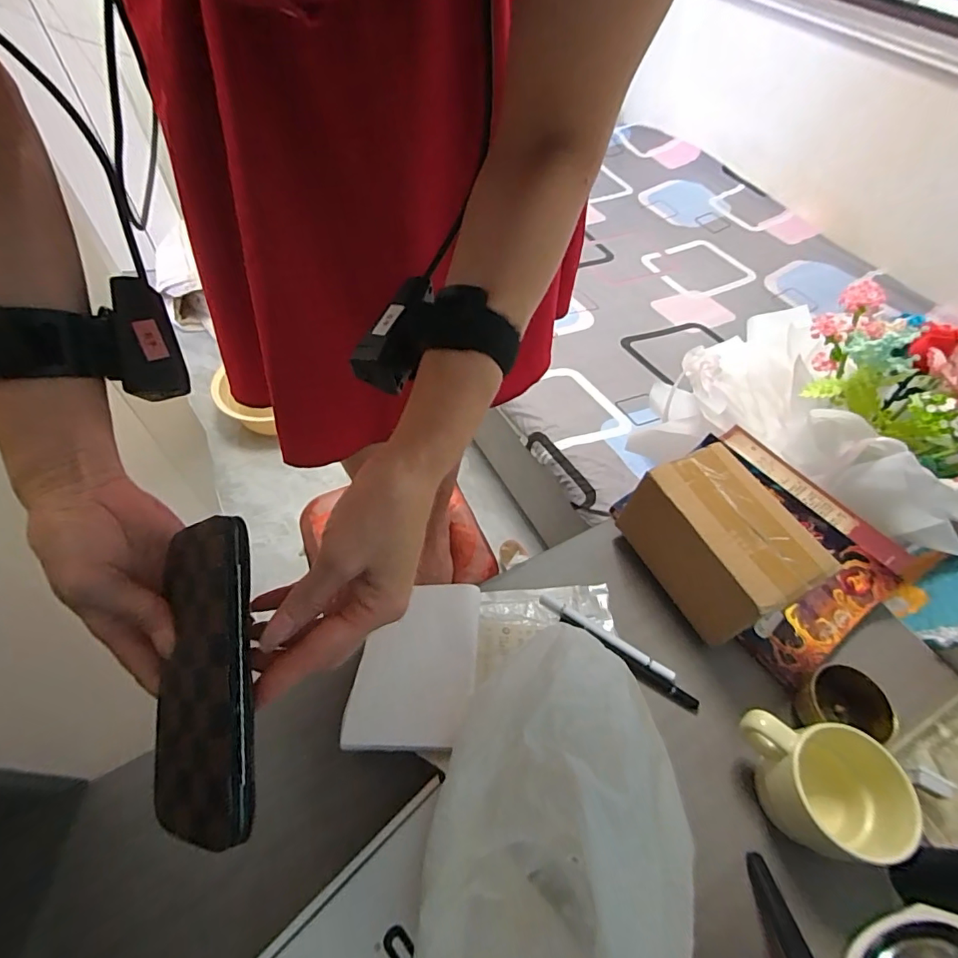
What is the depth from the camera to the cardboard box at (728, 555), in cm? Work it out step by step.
Edge pixels: (665, 463), (777, 611)
Physical span parallel to the image plane ≈ 17.8 cm
Span in pixels = √((777 − 665)² + (611 − 463)²) = 186 px
Focal length ≈ 490 px
Depth = focal length × physical span / span in pixels = 490 × 17.8 / 186 = 46.9 cm
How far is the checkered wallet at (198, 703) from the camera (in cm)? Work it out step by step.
Edge pixels: (209, 517), (209, 852)
Physical span parallel to the image plane ≈ 17.2 cm
Span in pixels = 852 − 517 = 335 px
Depth = focal length × physical span / span in pixels = 490 × 17.2 / 335 = 25.2 cm
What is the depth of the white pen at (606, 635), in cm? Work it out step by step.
Edge pixels: (539, 596), (675, 680)
Physical span parallel to the image plane ≈ 15.4 cm
Span in pixels = √((675 − 539)² + (680 − 596)²) = 160 px
Depth = focal length × physical span / span in pixels = 490 × 15.4 / 160 = 47.2 cm
